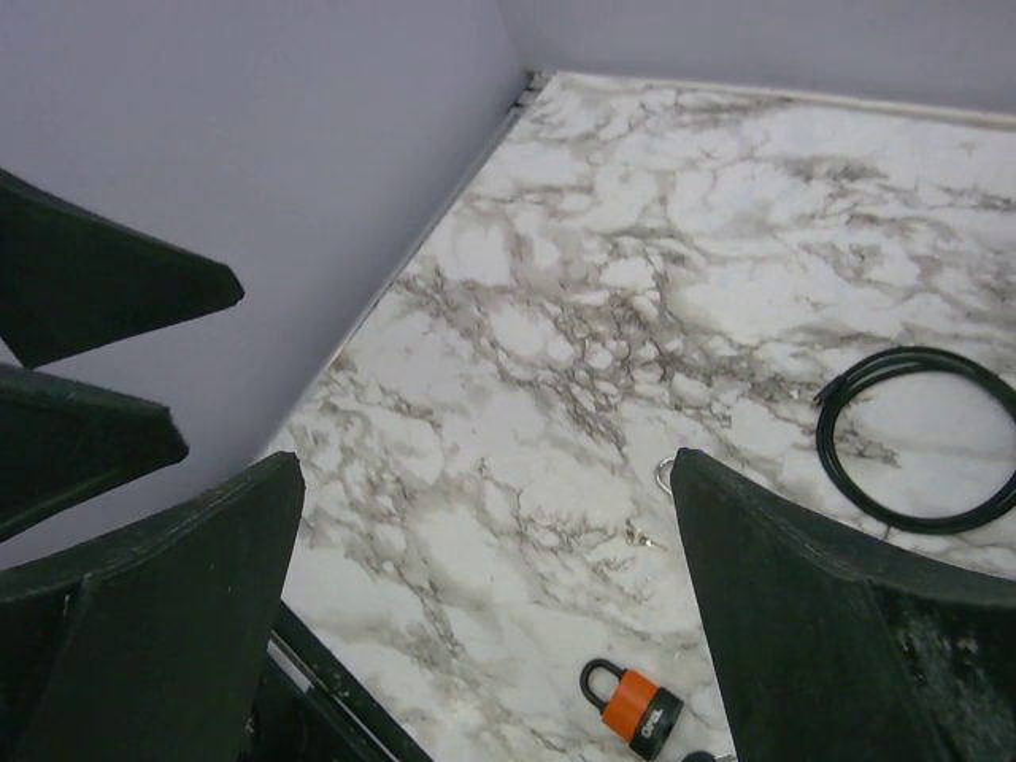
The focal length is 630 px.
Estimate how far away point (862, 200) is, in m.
0.561
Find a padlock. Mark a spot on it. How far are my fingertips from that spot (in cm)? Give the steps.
Where the fingertips would meet: at (486, 467), depth ~ 14.9 cm
Padlock: at (640, 713), depth ~ 42.2 cm
Ahead = object depth - fingertip depth = 42.2 - 14.9 = 27.3 cm
Right of the fingertips ~ 9.4 cm
Down from the fingertips ~ 20.5 cm
Total distance = sqrt(ahead**2 + right**2 + down**2) = sqrt(27.3**2 + 9.4**2 + 20.5**2) = 35.4 cm
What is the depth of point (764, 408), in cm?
50.9
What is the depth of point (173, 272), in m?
0.203
